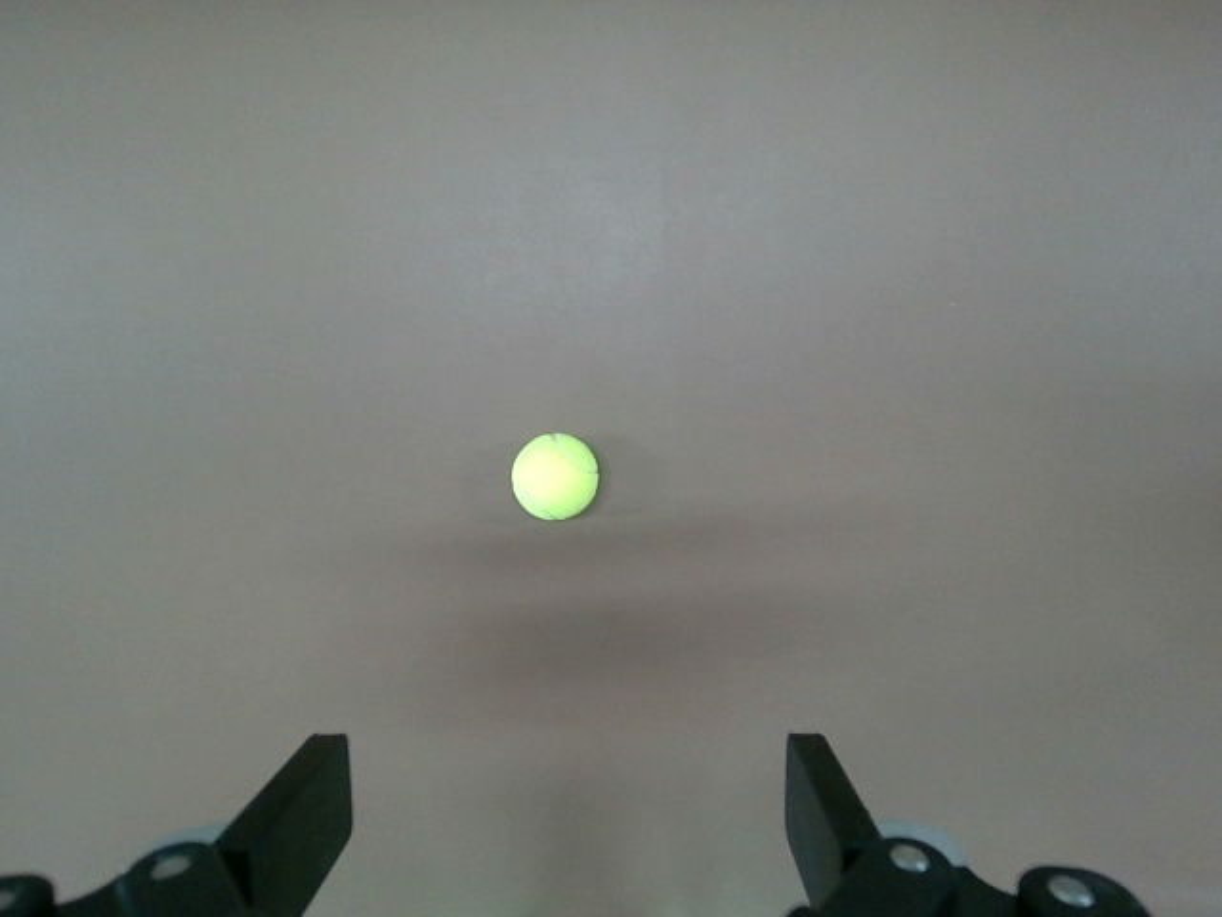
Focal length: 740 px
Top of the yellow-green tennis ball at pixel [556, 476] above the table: 4.5 cm.
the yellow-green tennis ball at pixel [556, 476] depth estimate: 55.1 cm.
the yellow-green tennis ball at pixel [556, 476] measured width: 6.5 cm.
